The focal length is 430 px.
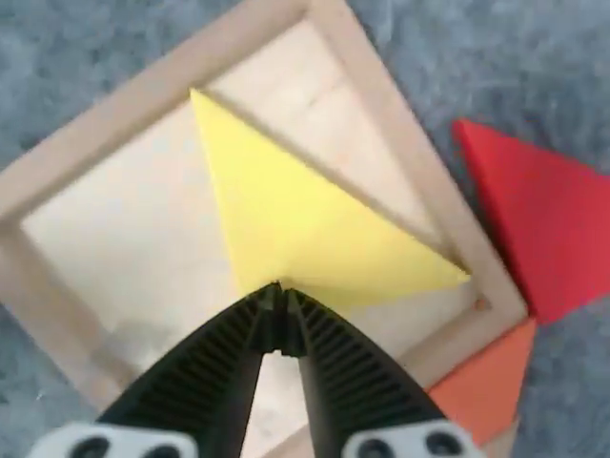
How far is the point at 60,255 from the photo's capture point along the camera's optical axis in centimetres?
12.5

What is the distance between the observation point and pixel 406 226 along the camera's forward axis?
0.13m

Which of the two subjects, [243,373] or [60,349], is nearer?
[243,373]

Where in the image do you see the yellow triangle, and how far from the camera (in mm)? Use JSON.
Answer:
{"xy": [295, 220], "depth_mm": 128}

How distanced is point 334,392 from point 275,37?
93mm

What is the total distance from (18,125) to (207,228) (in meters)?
0.06

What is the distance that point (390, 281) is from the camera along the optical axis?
0.13 metres

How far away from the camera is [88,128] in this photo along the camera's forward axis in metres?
0.12

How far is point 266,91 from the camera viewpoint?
0.12 m

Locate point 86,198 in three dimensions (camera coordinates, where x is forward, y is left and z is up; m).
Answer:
(0.123, 0.060, 0.007)

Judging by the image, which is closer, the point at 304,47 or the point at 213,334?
the point at 213,334

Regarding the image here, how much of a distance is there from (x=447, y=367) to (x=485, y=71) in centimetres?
9.1

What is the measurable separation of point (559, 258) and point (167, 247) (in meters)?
0.12

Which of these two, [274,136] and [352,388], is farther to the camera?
[274,136]

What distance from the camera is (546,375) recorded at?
147 millimetres

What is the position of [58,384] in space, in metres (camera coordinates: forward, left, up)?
(0.131, 0.072, -0.048)

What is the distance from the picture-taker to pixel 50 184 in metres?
0.12

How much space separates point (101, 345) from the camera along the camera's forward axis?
0.13 metres
